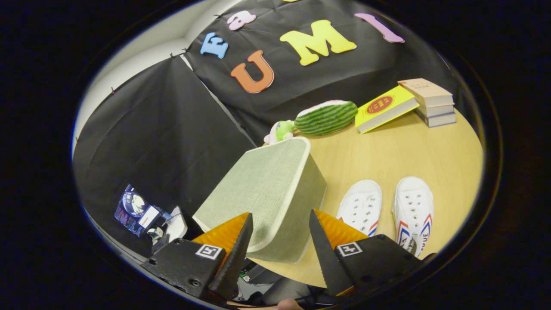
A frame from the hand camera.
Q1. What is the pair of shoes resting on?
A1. The shoes are resting on the wooden table.

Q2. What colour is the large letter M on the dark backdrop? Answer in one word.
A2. Yellow

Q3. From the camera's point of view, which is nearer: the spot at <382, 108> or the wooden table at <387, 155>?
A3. wooden table

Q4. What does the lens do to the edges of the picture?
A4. Round fisheye view with black edges

